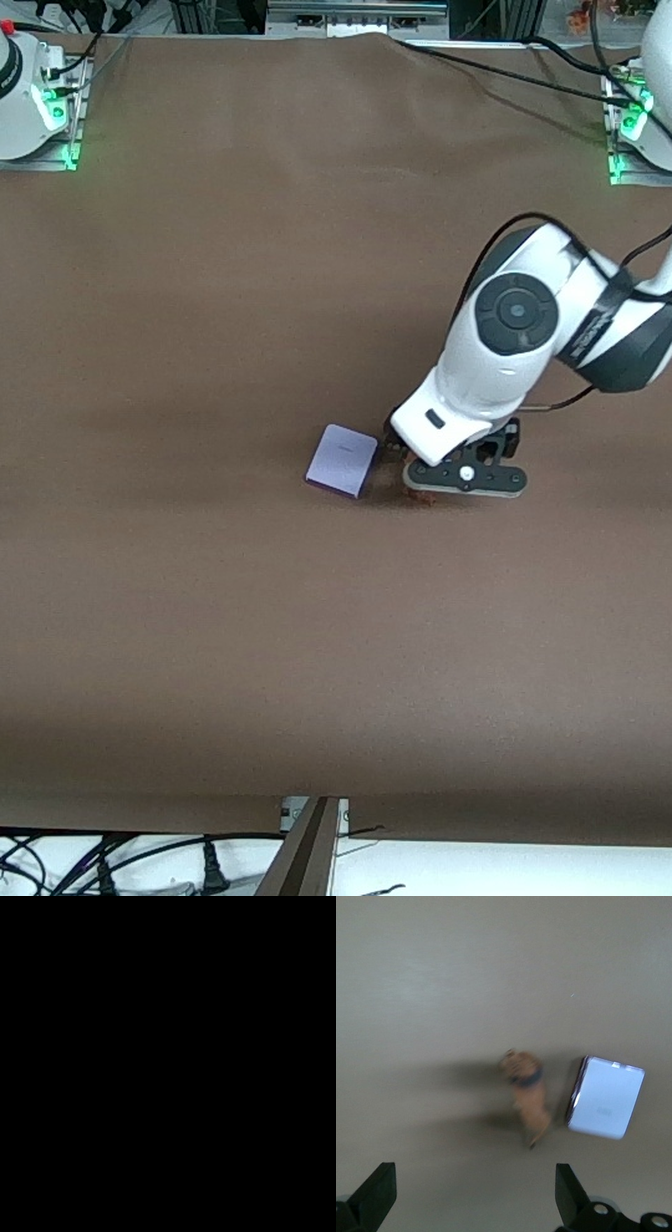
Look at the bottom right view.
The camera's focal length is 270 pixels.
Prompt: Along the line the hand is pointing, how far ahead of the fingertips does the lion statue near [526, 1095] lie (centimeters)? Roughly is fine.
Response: 12 cm

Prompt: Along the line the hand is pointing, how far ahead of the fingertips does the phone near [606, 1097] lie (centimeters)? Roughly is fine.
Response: 15 cm

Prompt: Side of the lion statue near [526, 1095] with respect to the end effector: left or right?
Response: Right

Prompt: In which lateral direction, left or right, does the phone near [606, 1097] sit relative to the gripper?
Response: Right

